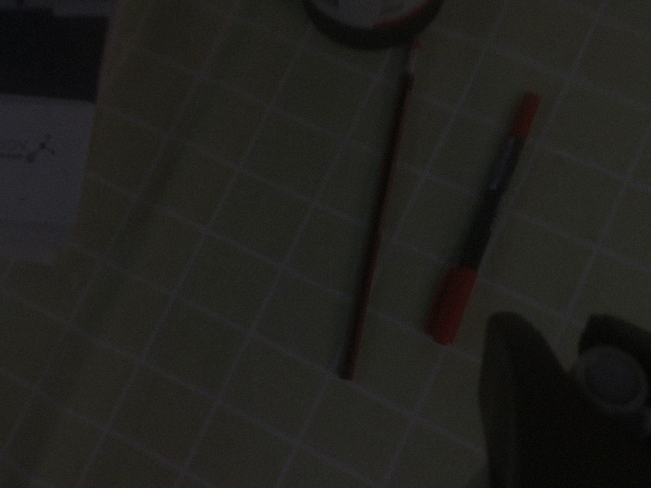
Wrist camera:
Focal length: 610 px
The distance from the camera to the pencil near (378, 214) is 13 inches.
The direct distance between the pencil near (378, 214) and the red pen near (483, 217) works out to 2 inches.
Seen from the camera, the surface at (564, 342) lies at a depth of 12 inches.
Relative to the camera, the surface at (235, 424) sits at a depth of 13 inches.
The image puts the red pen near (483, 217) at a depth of 13 inches.
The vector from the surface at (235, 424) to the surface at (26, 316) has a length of 5 inches.
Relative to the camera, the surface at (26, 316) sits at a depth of 14 inches.
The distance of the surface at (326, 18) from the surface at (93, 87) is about 5 inches.
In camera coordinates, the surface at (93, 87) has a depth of 13 inches.
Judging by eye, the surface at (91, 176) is 14 inches from the camera.
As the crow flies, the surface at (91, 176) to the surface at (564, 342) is 11 inches.
